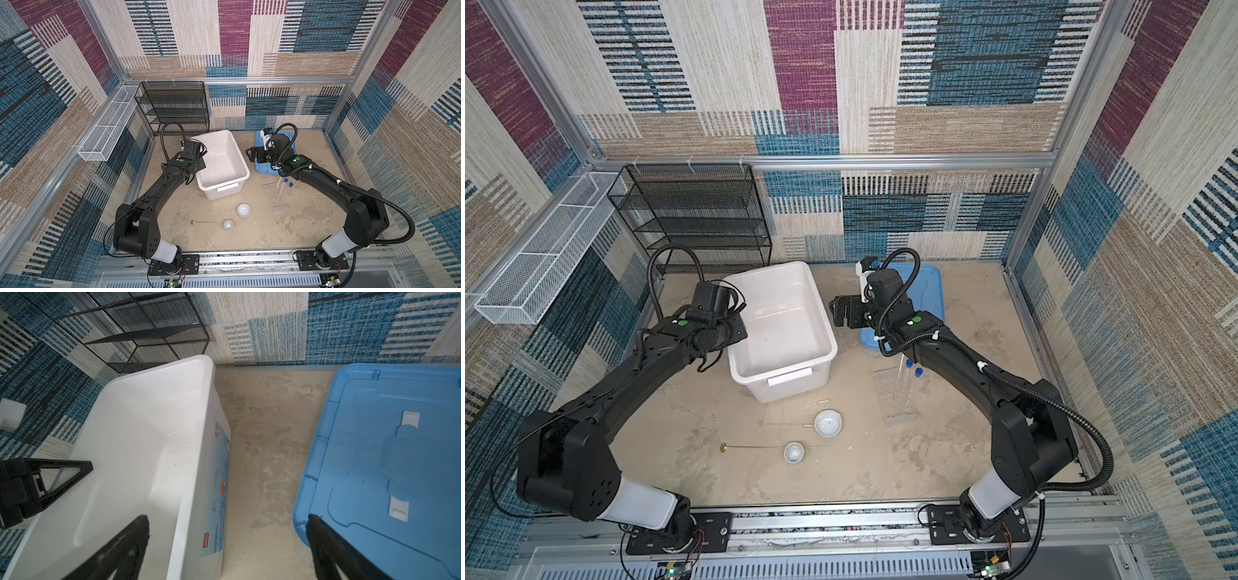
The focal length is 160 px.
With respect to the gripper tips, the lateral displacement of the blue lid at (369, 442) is 237mm to the right.
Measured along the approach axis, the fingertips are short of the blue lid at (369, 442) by 170mm.
